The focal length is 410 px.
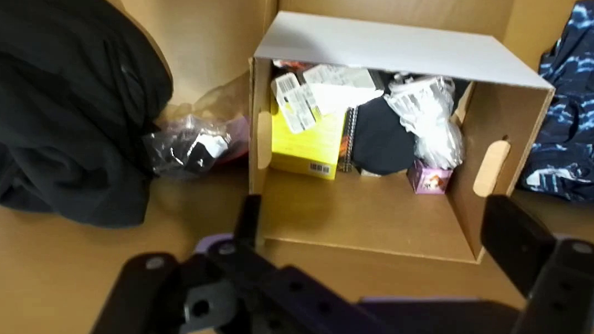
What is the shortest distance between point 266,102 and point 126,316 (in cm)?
62.0

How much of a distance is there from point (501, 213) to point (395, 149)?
66.9cm

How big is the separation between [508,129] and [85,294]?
0.67 meters

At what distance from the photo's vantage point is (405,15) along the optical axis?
74.5 cm

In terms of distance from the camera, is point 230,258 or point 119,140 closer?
point 230,258

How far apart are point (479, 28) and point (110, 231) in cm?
75.9

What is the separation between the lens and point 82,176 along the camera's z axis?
0.62 meters

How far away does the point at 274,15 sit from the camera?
2.524 ft

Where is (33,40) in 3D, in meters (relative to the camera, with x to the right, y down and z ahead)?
(-0.391, -0.188, 0.608)

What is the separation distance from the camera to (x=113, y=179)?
0.64 m

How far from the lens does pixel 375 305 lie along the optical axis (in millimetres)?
95

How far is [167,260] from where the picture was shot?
0.11 metres

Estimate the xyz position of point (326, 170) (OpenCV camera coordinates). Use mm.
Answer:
(60, 7, 824)

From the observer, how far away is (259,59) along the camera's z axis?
0.58 metres

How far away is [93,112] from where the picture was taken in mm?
648

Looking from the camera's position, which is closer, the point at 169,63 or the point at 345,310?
the point at 345,310

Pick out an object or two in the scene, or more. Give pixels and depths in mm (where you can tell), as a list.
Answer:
- clear plastic bag [192,142]
- small pink box [431,181]: 800 mm
- yellow box [306,142]: 792 mm
